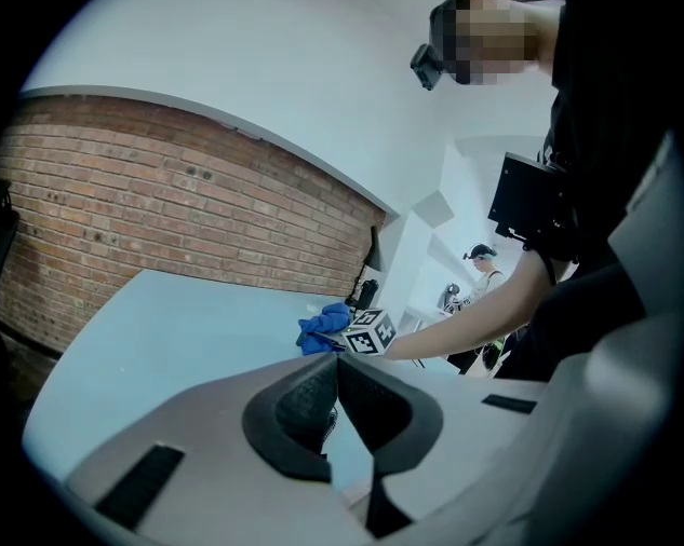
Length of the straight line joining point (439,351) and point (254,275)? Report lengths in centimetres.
about 79.8 centimetres
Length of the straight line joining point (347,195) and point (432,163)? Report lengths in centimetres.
about 63.8 centimetres
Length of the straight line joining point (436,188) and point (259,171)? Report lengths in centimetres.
about 99.0 centimetres
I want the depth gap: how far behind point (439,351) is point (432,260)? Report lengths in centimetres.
about 175.1 centimetres
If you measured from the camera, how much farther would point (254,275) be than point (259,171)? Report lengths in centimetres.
about 13.9 centimetres
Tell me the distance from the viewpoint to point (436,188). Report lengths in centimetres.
about 87.1 centimetres
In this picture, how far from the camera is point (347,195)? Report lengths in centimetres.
about 91.7 centimetres
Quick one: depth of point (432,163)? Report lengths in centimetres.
about 88.9 centimetres
